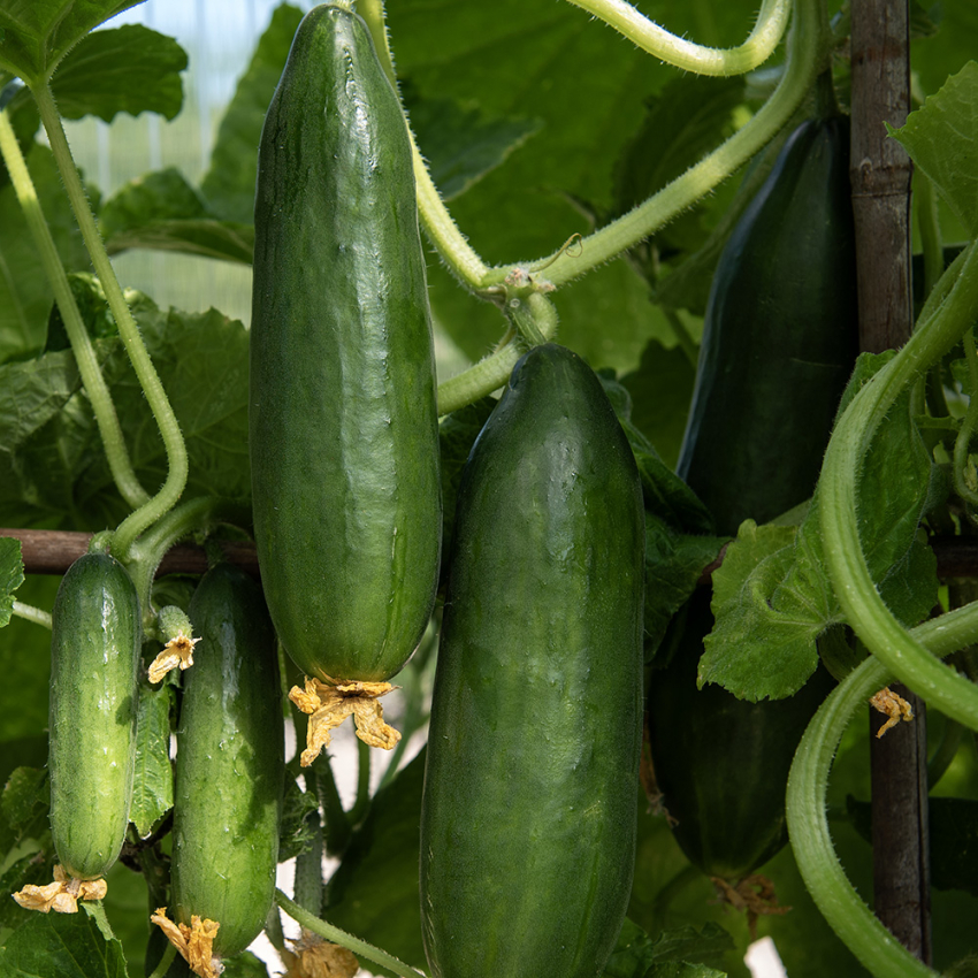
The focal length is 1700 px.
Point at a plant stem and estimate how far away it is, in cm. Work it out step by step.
Position in the image: (125, 335)
Edge pixels: (46, 86), (167, 507)
Span in the image = sqrt((167 - 46)**2 + (507 - 86)**2) = 438 px
Actual span ~ 11.3 cm
Depth = focal length * actual span / span in the image = 1700 * 11.3 / 438 = 43.9 cm
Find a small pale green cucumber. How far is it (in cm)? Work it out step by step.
Position in the image: (228, 764)
Edge pixels: (224, 954), (231, 567)
Span in the image = sqrt((231 - 224)**2 + (954 - 567)**2) = 387 px
Actual span ~ 9.4 cm
Depth = focal length * actual span / span in the image = 1700 * 9.4 / 387 = 41.3 cm
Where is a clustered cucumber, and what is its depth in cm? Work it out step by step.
Position in the image: (757, 479)
Edge pixels: (705, 870), (809, 122)
Span in the image = sqrt((809 - 705)**2 + (870 - 122)**2) = 755 px
Actual span ~ 21.5 cm
Depth = focal length * actual span / span in the image = 1700 * 21.5 / 755 = 48.4 cm
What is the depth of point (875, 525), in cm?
41.5
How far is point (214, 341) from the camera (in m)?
0.505
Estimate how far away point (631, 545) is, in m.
0.423
